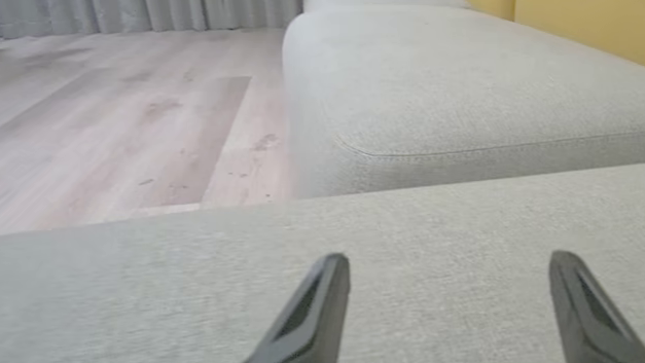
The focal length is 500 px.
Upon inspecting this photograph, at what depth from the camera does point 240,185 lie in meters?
1.277

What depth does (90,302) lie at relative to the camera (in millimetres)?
242

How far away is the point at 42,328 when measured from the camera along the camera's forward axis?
22.9cm

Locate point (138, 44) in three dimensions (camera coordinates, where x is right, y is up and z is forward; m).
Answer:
(-0.966, 0.733, 3.102)

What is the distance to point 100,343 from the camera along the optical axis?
212mm

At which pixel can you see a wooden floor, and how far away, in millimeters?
(46, 114), 1931 millimeters

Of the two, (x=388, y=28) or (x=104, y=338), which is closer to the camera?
(x=104, y=338)

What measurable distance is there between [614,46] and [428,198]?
850 mm

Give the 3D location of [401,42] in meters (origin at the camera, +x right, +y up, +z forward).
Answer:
(0.132, 0.229, 0.847)

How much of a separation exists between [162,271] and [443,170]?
312 mm

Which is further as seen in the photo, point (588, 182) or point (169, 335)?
point (588, 182)

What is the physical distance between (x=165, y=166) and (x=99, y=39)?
220.6 cm

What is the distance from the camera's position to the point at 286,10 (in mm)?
3518

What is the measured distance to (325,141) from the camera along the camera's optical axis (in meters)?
0.594

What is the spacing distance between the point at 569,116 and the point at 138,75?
216.2cm

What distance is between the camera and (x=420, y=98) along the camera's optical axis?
585 millimetres

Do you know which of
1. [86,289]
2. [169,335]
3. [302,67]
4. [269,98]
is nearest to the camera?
[169,335]

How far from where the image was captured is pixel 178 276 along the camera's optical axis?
25.4 cm
